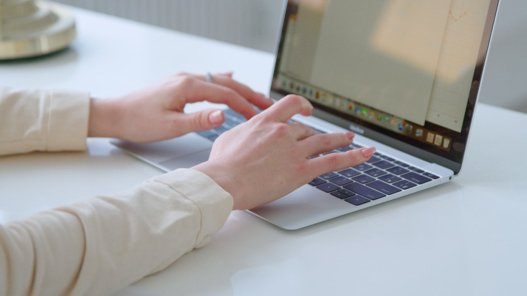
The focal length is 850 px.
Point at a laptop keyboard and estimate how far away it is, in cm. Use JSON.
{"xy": [355, 176], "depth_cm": 77.0}
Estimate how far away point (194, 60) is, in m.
1.12
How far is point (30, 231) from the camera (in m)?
0.61
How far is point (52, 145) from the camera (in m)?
0.81
